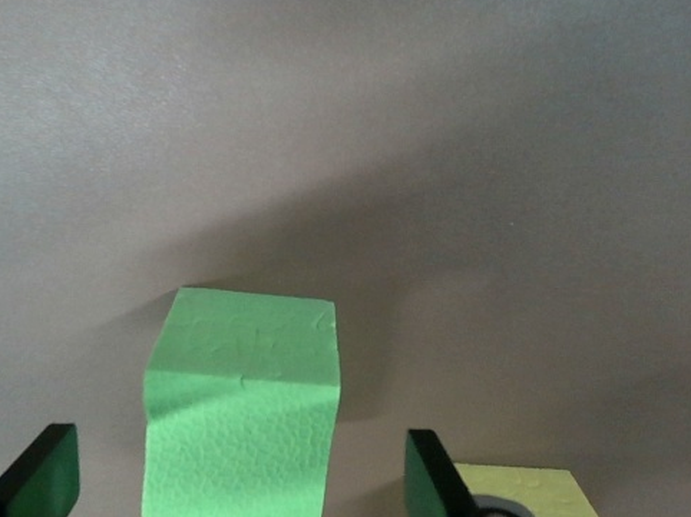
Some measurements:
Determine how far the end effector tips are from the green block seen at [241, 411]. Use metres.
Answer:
0.013
